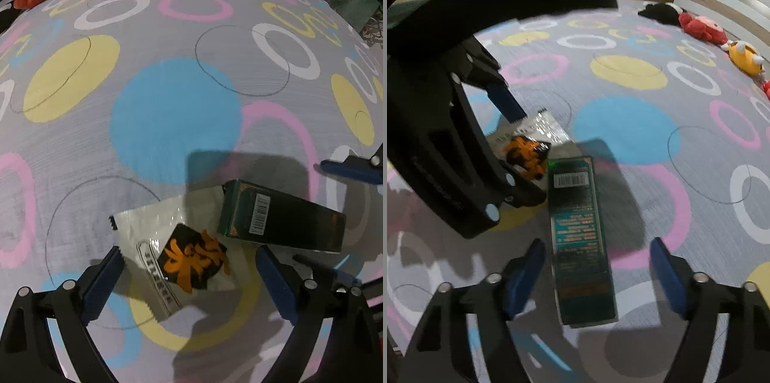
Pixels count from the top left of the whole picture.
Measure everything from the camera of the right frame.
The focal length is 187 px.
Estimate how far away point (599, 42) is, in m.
0.269
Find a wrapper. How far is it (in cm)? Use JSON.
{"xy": [528, 142], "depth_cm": 15.4}
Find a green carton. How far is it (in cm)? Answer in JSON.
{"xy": [578, 230], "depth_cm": 11.9}
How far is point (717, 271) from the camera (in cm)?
12.8
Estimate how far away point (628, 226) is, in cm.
13.9
